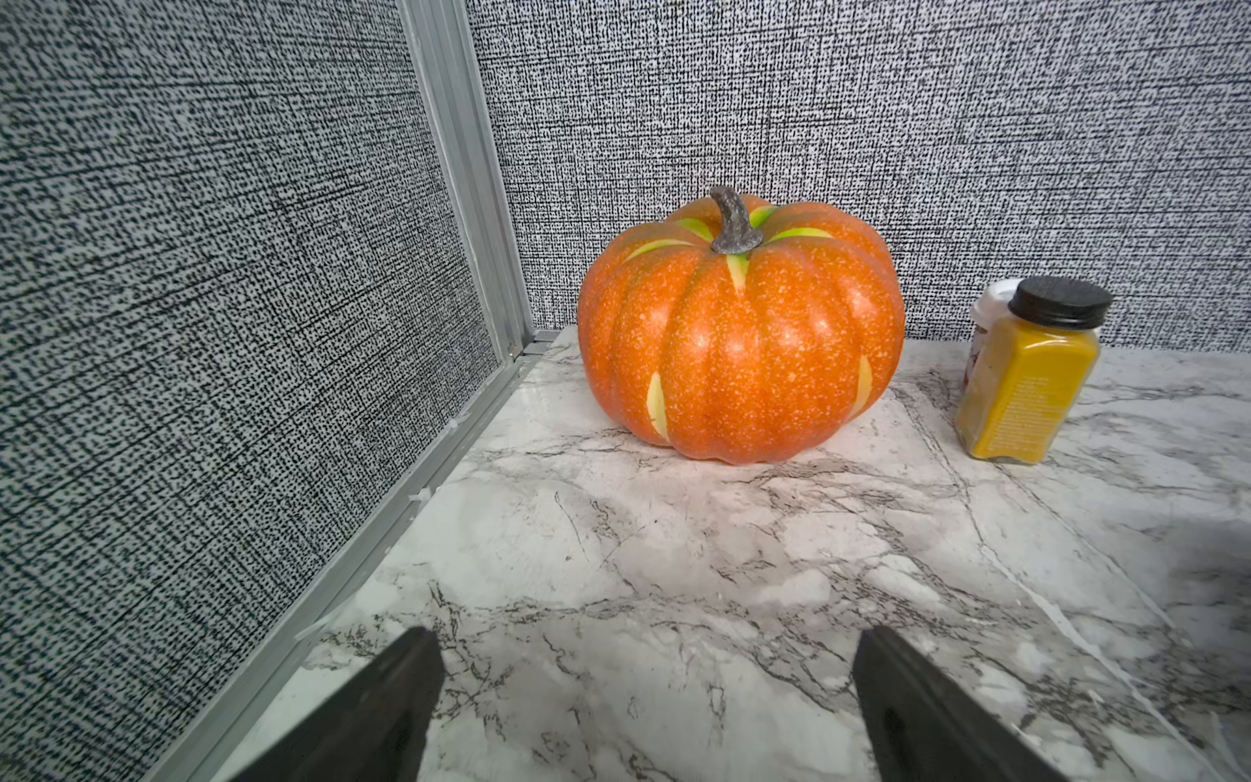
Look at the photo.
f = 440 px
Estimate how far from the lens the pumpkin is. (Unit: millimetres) Approx. 233 millimeters.
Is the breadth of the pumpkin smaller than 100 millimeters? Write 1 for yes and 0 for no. 0
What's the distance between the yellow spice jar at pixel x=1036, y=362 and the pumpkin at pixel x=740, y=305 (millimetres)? Approx. 172 millimeters.
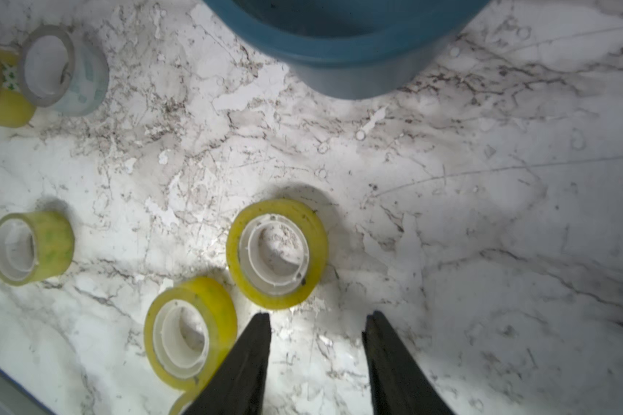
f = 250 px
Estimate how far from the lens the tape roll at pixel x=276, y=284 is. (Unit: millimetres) Approx. 123 millimeters.
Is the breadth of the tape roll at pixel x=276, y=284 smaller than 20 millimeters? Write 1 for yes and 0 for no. 0
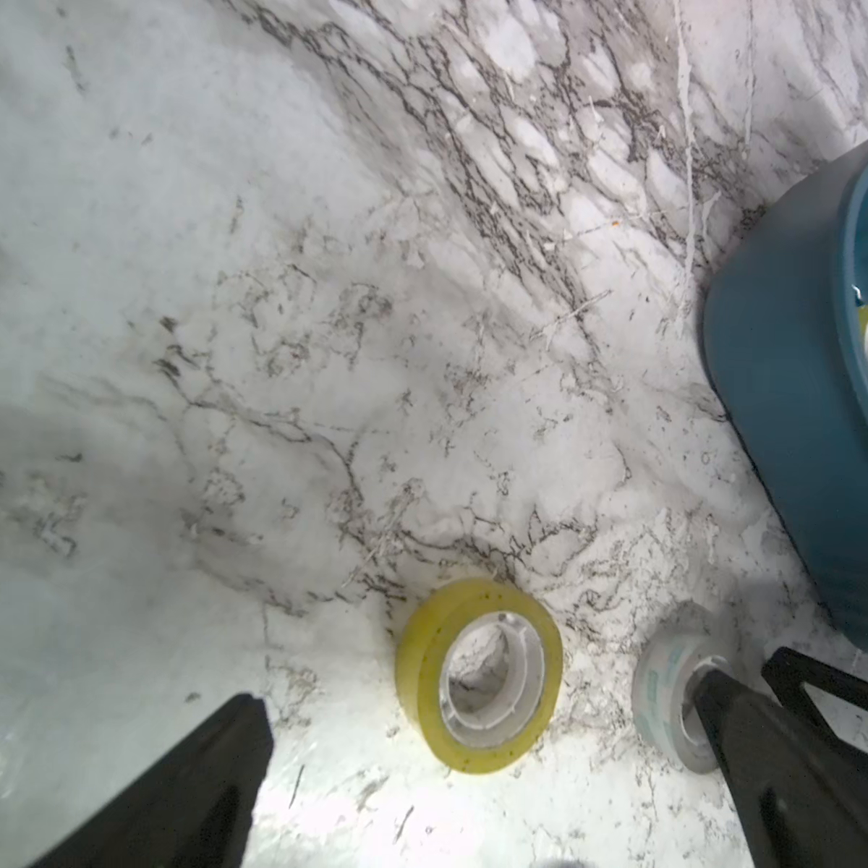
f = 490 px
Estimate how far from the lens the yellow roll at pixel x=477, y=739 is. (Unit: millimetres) Approx. 137 millimeters.
